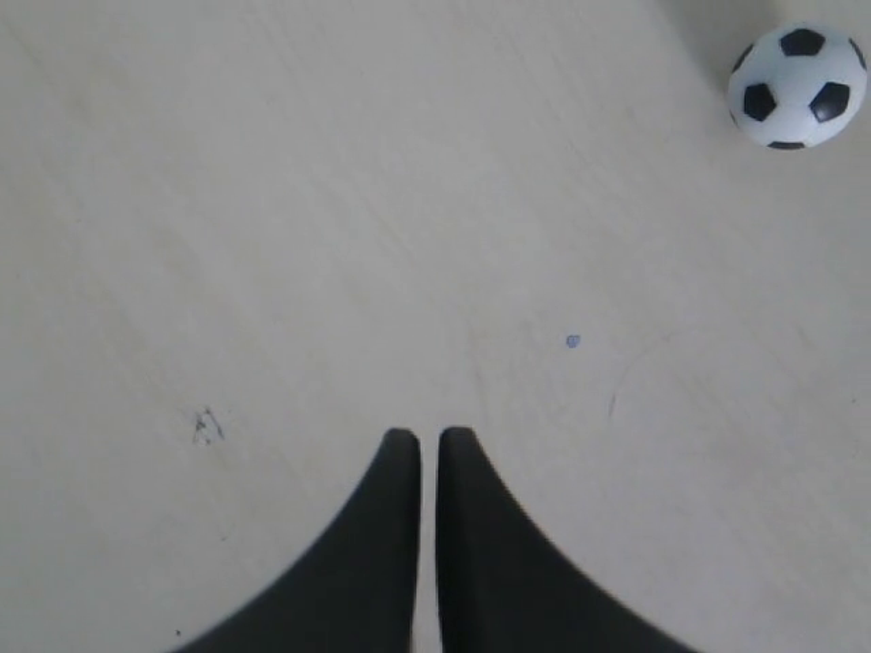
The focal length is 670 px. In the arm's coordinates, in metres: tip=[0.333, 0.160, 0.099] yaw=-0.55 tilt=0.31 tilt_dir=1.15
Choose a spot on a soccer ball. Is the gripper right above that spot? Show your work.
Soccer ball: at (796, 85)
Spot straight below the gripper: (438, 379)
Gap right in the picture ≈ 0.095 m
Gap up in the picture ≈ 0.089 m
Picture right, in the arm's axes = (cos(yaw), sin(yaw)) = (cos(-0.55), sin(-0.55)) = (0.853, -0.523)
Picture up, in the arm's axes = (-sin(yaw), cos(yaw)) = (0.523, 0.853)
Move = gap right × picture right + gap up × picture up = 0.095 × (0.853, -0.523) + 0.089 × (0.523, 0.853) = (0.128, 0.026) m
New position = tip + move = (0.333, 0.160) + (0.128, 0.026) = (0.461, 0.186) m
Distance to move = √(0.128² + 0.026²) = 0.131 m
Lined up (within 0.02 m)? 0.131 ≥ 0.02, so no
